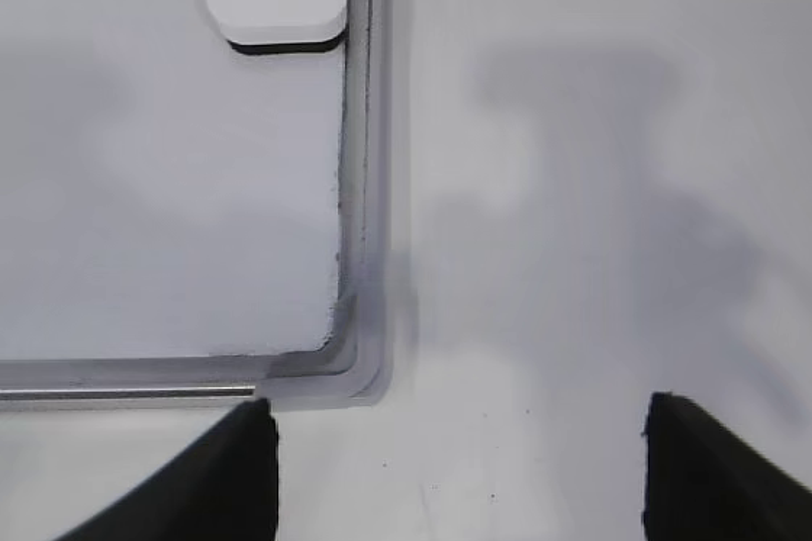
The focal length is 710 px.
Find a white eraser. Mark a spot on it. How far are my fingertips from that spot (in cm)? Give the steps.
Where the fingertips would meet: at (460, 442), depth: about 12.1 cm
White eraser: at (258, 7), depth: about 32.6 cm
Forward = object depth - fingertip depth = 32.6 - 12.1 = 20.5 cm
Right of the fingertips: about -9.4 cm
Down from the fingertips: about -15.5 cm
Straight-line distance = sqrt(forward^2 + right^2 + down^2) = sqrt(20.5^2 + (-9.4)^2 + (-15.5)^2) = 27.4 cm
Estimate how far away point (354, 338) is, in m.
0.285
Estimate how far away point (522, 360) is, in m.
0.299
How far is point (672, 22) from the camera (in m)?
0.377
